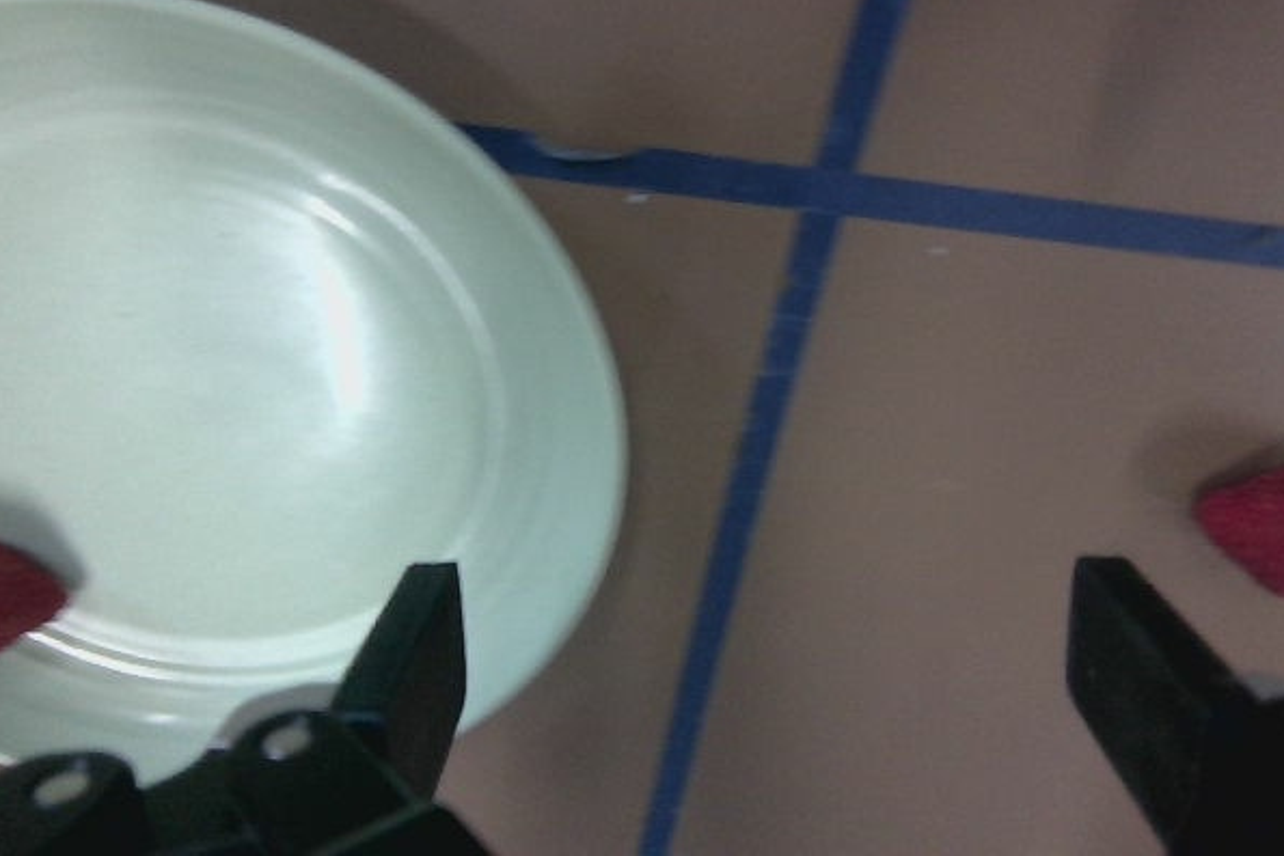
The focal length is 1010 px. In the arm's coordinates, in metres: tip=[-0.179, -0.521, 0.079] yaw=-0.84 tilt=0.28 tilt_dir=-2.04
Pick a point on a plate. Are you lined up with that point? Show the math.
Plate: at (266, 361)
Spot straight below the gripper: (709, 347)
Gap right in the picture ≈ -0.097 m
Gap up in the picture ≈ 0.006 m
Picture right, in the arm's axes = (cos(yaw), sin(yaw)) = (cos(-0.84), sin(-0.84)) = (0.667, -0.745)
Picture up, in the arm's axes = (-sin(yaw), cos(yaw)) = (0.745, 0.667)
Move = gap right × picture right + gap up × picture up = -0.097 × (0.667, -0.745) + 0.006 × (0.745, 0.667) = (-0.060, 0.076) m
New position = tip + move = (-0.179, -0.521) + (-0.060, 0.076) = (-0.239, -0.445) m
Length of the move = √((-0.060)² + 0.076²) = 0.097 m
Lined up (within 0.02 m)? 0.097 ≥ 0.02, so no
